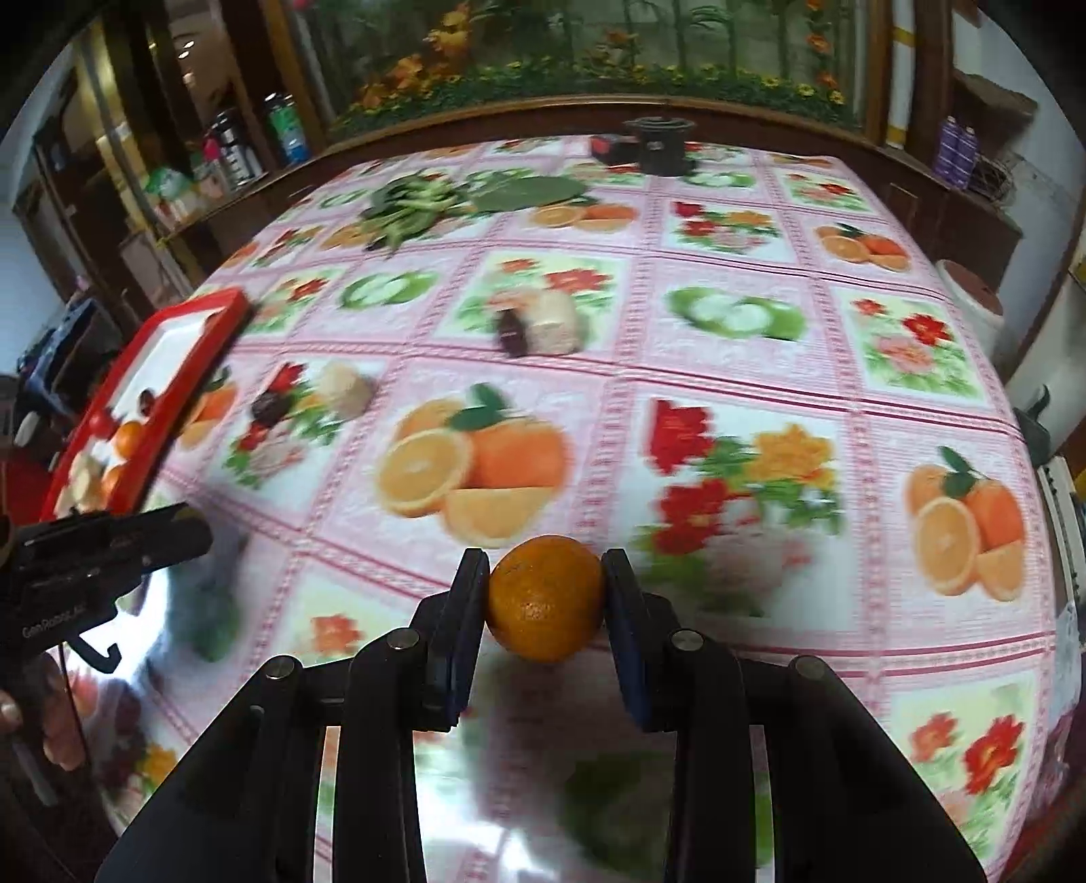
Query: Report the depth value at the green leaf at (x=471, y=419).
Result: Approximately 7.6 inches.
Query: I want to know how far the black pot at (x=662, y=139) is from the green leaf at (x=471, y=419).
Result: About 14.1 inches apart.
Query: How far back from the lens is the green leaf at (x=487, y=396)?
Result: Around 7.9 inches.
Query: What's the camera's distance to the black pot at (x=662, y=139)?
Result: The depth is 12.5 inches.
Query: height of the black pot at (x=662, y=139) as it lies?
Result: I'd say 2.3 inches.
